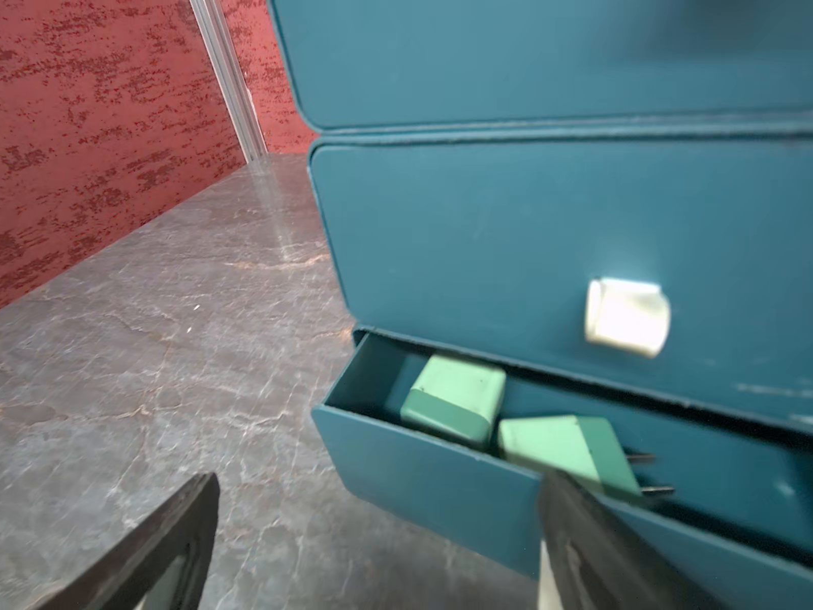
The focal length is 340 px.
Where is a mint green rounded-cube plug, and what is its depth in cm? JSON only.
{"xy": [452, 403], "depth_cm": 15.9}
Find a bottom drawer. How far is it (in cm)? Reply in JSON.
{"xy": [774, 492], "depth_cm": 14.3}
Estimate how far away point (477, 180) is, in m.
0.091
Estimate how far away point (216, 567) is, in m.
0.159
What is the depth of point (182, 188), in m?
0.595
